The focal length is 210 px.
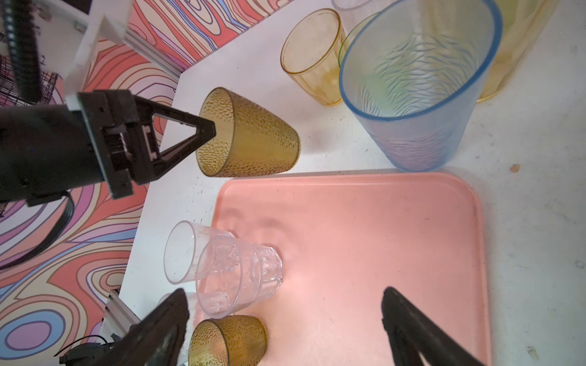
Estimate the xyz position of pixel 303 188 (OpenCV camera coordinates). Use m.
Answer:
(0.031, 0.008, 0.313)

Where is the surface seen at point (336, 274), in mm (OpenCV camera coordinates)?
(66, 106, 252)

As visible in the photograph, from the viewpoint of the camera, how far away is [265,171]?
0.232m

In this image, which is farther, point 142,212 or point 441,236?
point 142,212

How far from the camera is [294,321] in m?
0.268

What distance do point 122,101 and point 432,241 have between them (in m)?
0.289

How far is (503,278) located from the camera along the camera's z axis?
0.174 m

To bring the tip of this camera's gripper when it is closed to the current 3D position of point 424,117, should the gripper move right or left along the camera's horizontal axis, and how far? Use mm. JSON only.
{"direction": "right", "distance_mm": 78}

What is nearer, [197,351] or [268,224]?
[197,351]

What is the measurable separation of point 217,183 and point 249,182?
0.334 feet

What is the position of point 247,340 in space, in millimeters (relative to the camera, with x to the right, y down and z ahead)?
(-43, 180, 251)

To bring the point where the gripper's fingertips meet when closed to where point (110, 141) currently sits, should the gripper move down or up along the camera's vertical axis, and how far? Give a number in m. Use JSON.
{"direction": "up", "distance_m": 0.077}

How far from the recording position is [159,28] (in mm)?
637

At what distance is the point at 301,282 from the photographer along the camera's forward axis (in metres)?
0.276

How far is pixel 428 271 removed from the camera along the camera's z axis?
202 millimetres

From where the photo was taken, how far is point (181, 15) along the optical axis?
0.586 m

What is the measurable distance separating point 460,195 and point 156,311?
256mm

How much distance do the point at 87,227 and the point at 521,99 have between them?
90.1 cm

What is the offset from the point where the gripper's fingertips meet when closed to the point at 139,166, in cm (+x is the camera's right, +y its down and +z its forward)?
(-11.2, -6.2, 6.4)

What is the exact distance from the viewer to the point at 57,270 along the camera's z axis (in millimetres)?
539

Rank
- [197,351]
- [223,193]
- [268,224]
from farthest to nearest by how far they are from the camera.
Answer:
[223,193] > [268,224] > [197,351]

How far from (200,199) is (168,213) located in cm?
14.1

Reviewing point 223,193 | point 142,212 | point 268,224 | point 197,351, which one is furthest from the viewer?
point 142,212

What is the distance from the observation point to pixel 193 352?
0.828 ft

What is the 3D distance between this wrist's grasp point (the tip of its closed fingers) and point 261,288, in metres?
0.177

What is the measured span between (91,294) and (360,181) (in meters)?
0.788

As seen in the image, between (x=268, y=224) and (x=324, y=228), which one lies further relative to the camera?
(x=268, y=224)
